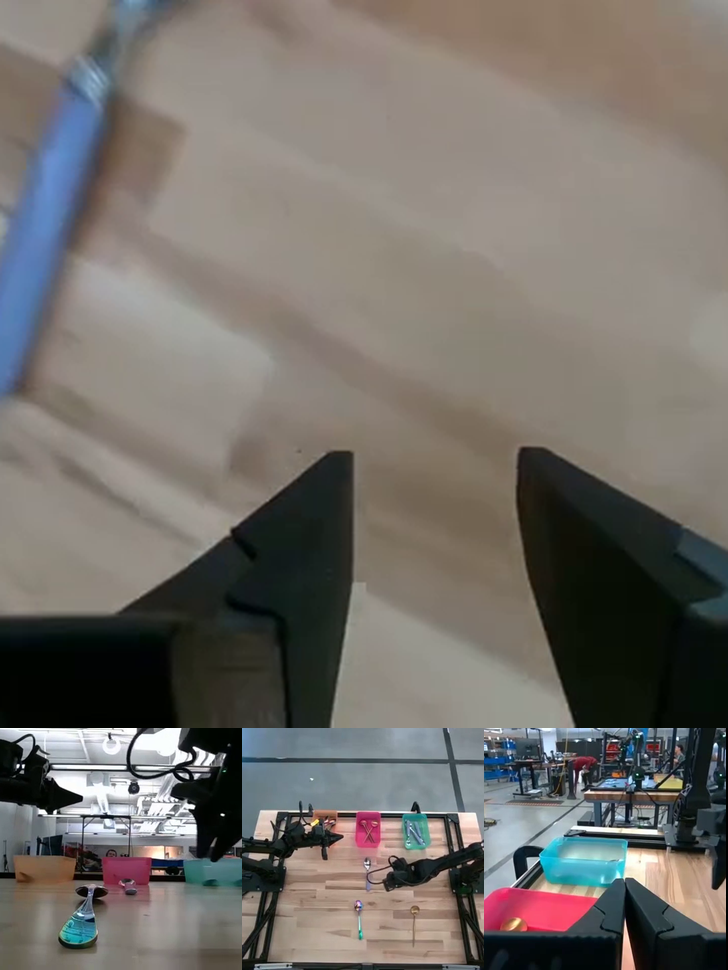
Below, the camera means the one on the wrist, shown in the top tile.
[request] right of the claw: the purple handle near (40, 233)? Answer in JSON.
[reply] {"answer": false}
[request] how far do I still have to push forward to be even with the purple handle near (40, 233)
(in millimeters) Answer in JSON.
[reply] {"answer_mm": 85}
